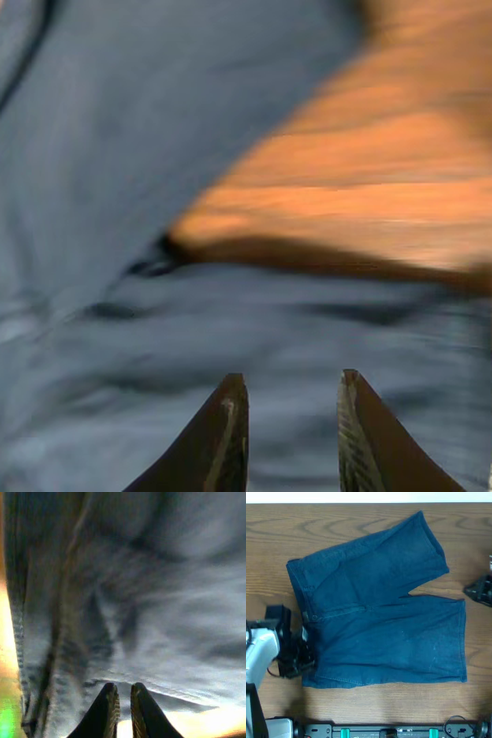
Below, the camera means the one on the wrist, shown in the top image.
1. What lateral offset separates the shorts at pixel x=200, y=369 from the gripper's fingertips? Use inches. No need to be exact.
left 2
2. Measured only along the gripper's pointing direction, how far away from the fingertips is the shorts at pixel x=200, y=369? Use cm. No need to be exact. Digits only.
13
